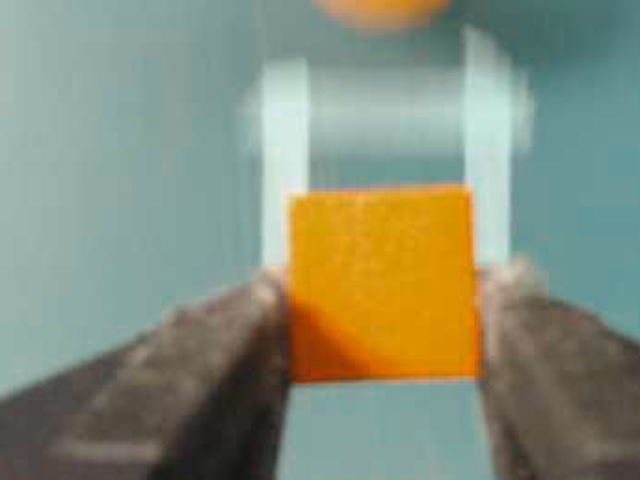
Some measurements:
**Question:** Which is closer: the small orange cube, the surface at (348, 99)?
**Answer:** The small orange cube.

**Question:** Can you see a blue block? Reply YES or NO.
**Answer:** NO.

